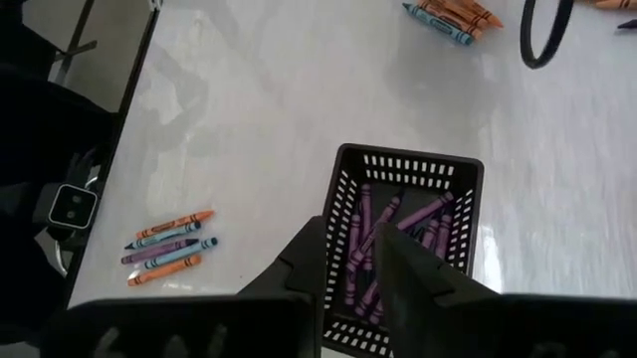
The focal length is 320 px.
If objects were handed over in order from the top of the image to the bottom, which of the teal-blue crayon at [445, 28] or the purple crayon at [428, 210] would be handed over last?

the purple crayon

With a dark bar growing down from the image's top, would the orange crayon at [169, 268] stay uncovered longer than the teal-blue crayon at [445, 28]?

yes

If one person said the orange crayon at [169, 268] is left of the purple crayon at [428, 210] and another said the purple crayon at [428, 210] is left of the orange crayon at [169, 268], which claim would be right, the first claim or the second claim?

the first claim

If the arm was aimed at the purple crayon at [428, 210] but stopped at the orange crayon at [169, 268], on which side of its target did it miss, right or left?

left

